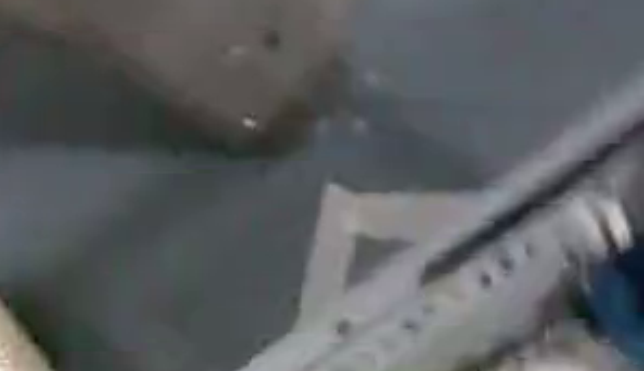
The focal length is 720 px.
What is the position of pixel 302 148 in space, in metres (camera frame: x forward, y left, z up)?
(0.705, 0.016, 0.034)

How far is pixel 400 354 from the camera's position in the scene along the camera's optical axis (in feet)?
1.377

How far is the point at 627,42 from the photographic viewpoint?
1.925 feet

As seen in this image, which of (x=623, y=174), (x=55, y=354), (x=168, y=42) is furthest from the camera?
(x=55, y=354)

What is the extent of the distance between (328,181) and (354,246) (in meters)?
0.072

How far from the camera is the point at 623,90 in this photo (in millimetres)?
575

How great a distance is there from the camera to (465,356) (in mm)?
452

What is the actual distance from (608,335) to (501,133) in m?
0.245

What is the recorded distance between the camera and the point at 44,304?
2.630 feet

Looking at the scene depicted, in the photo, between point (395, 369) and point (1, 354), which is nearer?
point (395, 369)

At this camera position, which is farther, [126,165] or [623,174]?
[126,165]

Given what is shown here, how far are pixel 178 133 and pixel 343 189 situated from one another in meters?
0.210

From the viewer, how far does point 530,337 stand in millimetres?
463

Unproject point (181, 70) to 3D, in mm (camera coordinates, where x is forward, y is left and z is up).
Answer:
(585, 105, 86)

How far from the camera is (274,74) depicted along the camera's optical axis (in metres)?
0.652

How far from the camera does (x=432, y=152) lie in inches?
25.22

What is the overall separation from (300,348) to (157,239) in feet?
1.300

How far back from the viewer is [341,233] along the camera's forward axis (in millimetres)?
656

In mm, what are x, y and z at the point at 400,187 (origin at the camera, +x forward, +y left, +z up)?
(644, -71, -3)

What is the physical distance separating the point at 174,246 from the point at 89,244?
0.368 feet

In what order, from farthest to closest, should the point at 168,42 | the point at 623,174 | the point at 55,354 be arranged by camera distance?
1. the point at 55,354
2. the point at 168,42
3. the point at 623,174

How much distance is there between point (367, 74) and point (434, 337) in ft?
1.118
